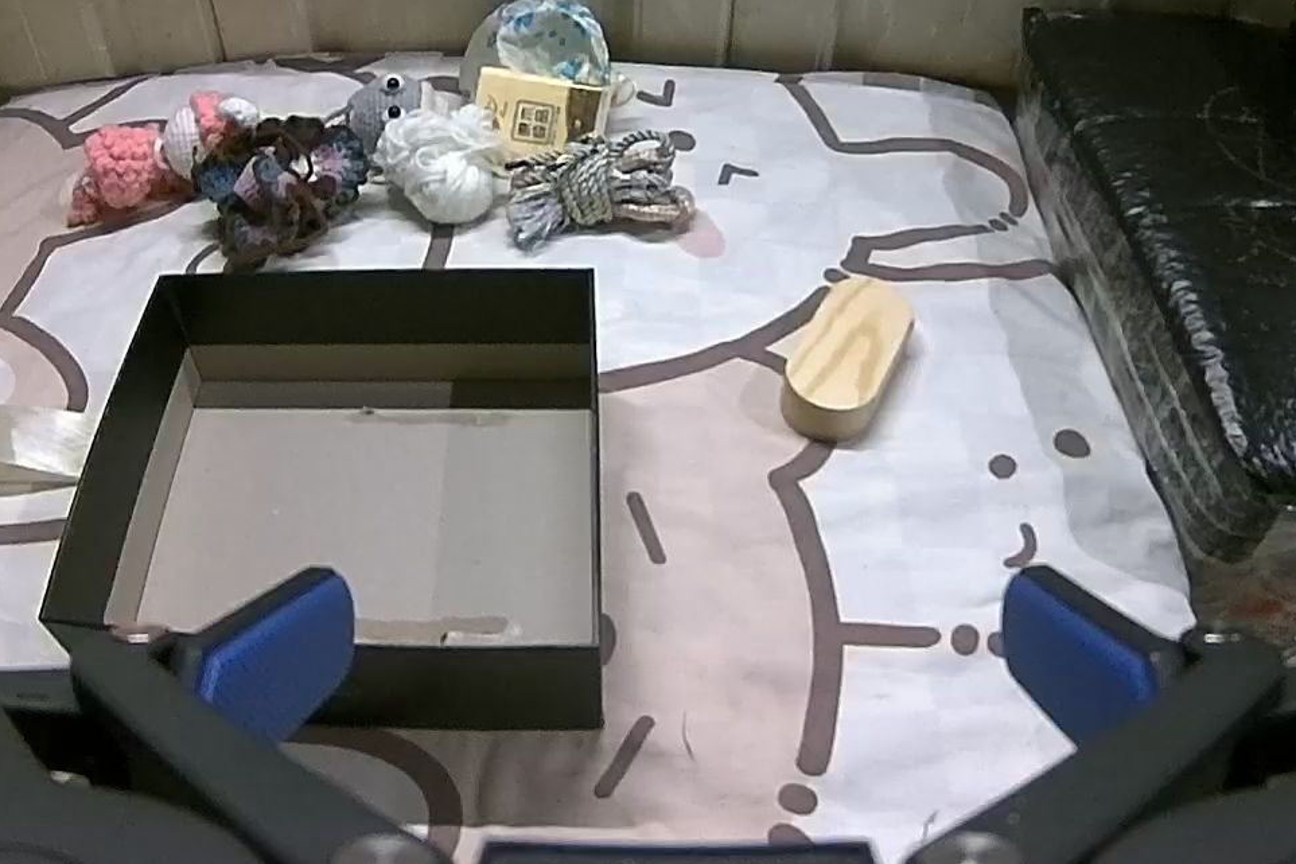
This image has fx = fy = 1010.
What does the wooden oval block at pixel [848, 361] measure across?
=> 4.9 cm
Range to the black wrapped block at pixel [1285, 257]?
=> 43.9 cm
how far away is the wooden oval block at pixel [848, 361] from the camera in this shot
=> 45.1 cm
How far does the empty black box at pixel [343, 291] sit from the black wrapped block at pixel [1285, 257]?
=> 44.7 cm
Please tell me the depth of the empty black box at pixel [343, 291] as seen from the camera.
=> 41.0 cm
